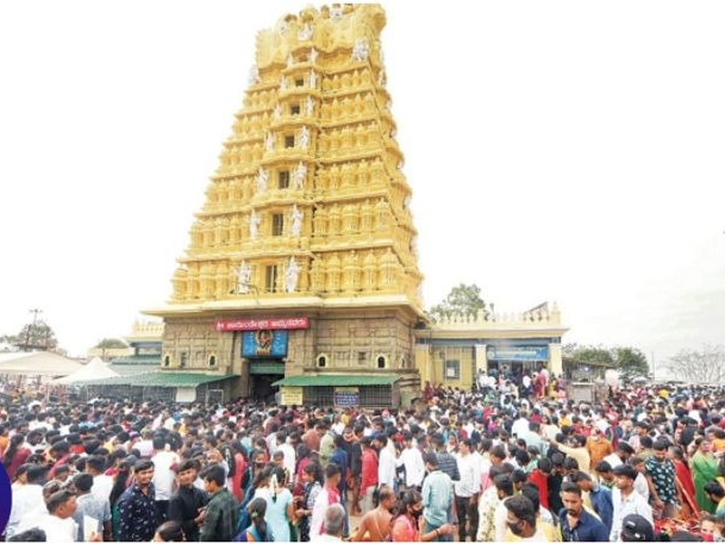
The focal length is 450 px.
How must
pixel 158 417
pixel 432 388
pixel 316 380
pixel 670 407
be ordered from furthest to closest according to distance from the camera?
pixel 432 388, pixel 316 380, pixel 670 407, pixel 158 417

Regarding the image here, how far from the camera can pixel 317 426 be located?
992 centimetres

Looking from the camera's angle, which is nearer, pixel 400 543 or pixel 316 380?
pixel 400 543

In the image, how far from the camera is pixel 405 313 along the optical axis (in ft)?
72.8

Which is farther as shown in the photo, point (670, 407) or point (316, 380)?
point (316, 380)

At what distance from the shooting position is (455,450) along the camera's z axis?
822 centimetres

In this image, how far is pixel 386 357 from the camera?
19933 mm

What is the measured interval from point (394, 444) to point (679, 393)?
21504mm

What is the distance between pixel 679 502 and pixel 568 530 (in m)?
2.95

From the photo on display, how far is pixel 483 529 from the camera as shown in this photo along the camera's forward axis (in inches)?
204

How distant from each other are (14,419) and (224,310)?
1158cm

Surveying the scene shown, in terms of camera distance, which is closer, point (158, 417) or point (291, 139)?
point (158, 417)

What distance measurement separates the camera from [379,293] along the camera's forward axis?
2074 cm

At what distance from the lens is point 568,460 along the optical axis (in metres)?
6.39

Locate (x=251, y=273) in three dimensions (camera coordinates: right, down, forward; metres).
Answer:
(-5.50, 0.05, 22.51)

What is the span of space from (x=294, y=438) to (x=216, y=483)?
325 centimetres

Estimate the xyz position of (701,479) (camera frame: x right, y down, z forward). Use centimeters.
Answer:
(512, 312, 663)

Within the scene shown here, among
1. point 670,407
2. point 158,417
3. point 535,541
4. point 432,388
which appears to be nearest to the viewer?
point 535,541

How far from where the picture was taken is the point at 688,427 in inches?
350

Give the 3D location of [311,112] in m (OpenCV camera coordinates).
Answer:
(-2.81, -8.79, 24.80)

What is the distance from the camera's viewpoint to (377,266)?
21238 millimetres

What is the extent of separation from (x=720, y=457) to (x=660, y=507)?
1.85 m

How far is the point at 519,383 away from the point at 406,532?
65.2 feet
